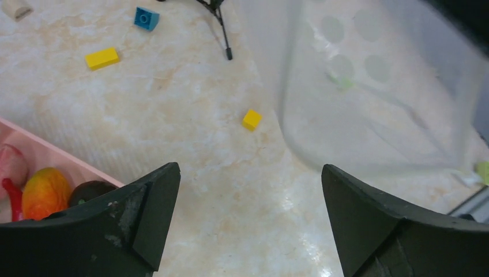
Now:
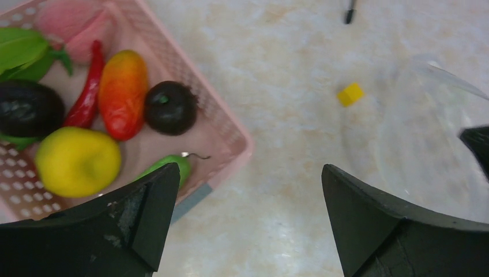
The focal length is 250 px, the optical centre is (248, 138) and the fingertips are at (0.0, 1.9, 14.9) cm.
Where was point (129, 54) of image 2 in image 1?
[41, 175]
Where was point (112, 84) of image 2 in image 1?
[32, 208]
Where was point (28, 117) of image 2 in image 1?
out of view
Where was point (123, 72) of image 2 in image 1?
[38, 194]
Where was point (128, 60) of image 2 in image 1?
[41, 181]
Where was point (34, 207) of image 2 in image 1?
out of view
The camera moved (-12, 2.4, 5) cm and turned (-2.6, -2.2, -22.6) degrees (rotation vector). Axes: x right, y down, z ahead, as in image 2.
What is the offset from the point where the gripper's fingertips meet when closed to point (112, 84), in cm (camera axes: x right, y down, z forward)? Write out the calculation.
Same point in image 1: (32, 208)
Lens distortion: small
Corrected for the turn = (32, 208) rotated by (2.6, 2.2, 22.6) degrees = (41, 111)
Parallax in x = 41 - 112 = -71 px
Pixels from centre = 41 - 248 = -207 px
Depth = (focal length * move right - pixels from centre * move ahead) / parallax = (250 * (-12) - (-207) * 5) / (-71) = (-3000 - (-1035)) / (-71) = -1965 / (-71) = 27.7 cm
Right of the camera ≈ -15.3 cm
Down from the camera ≈ -6.0 cm
From the fingertips = (right, down, depth) - fingertips = (-15.3, -6.0, 27.7) - (0.0, 1.9, 14.9) = (-15.3, -7.9, 12.8) cm
Between the fingers? no
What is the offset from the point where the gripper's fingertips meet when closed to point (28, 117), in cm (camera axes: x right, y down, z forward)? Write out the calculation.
Same point in image 1: out of view, so can't triangulate
Depth by eye ≈ 24.3 cm
Right of the camera ≈ -21.7 cm
Down from the camera ≈ -2.1 cm
From the fingertips = (right, down, depth) - fingertips = (-21.7, -2.1, 24.3) - (0.0, 1.9, 14.9) = (-21.7, -4.0, 9.4) cm
Between the fingers? no
